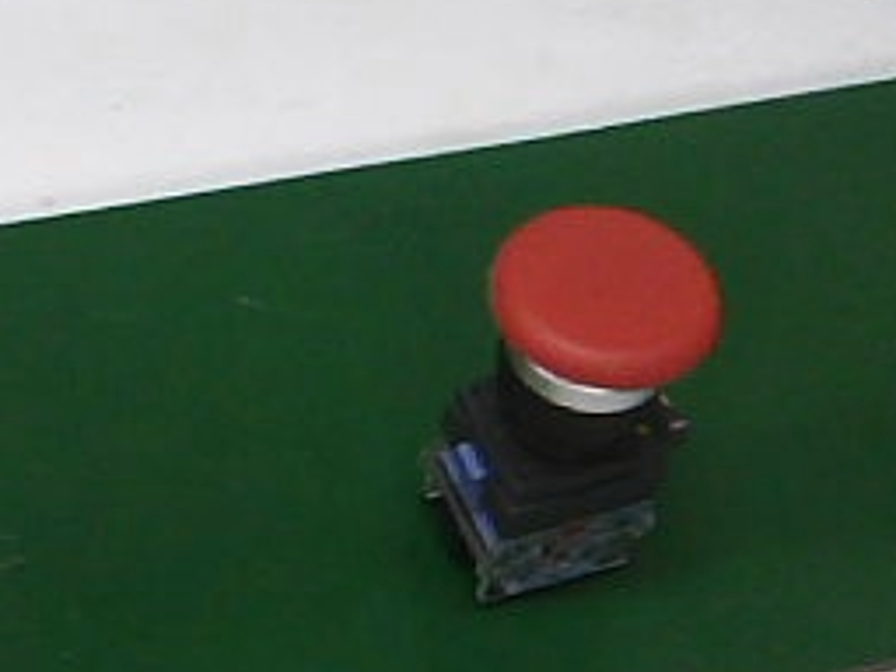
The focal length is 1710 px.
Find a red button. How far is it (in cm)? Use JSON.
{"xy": [600, 295], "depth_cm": 27.8}
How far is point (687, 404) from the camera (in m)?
0.36
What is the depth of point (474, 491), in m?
0.32
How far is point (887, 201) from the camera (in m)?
0.40
